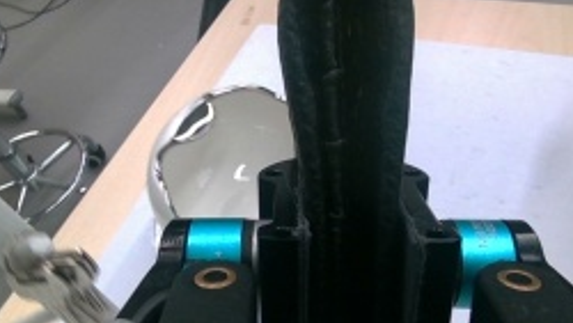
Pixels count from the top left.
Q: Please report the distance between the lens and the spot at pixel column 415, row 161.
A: About 17.2 inches.
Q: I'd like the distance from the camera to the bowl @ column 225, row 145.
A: About 15.6 inches.
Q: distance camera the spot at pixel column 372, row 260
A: About 3.4 inches.
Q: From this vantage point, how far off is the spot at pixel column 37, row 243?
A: About 7.9 inches.
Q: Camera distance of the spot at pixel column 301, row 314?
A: About 3.3 inches.
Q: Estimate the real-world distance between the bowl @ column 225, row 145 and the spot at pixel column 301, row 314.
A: About 12.5 inches.
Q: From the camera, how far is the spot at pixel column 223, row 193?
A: About 15.7 inches.
